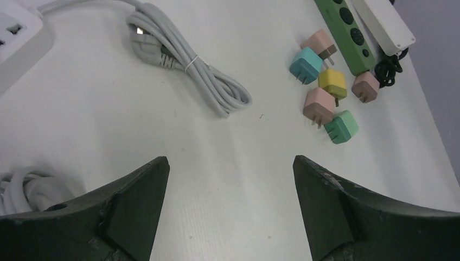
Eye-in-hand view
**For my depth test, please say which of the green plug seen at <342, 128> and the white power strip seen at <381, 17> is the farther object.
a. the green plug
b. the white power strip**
b.

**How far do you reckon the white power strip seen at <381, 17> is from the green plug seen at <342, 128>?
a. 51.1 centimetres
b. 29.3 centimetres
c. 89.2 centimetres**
b.

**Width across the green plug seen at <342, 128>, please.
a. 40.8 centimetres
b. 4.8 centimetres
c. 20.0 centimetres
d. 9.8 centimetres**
b.

